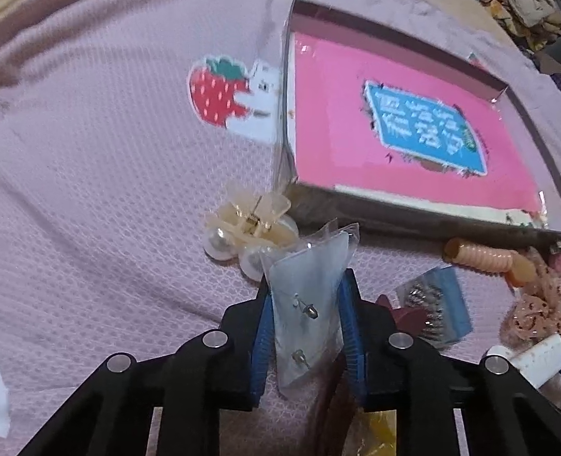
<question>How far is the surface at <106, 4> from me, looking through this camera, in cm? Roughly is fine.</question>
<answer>20 cm</answer>
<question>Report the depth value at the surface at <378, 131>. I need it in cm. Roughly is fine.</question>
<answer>23 cm</answer>
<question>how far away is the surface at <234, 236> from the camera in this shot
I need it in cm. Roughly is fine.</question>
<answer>15 cm</answer>
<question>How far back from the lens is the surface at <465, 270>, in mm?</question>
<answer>193 mm</answer>
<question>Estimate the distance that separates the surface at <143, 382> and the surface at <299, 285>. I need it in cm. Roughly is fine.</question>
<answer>7 cm</answer>
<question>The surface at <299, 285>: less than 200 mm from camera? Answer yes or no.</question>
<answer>yes</answer>
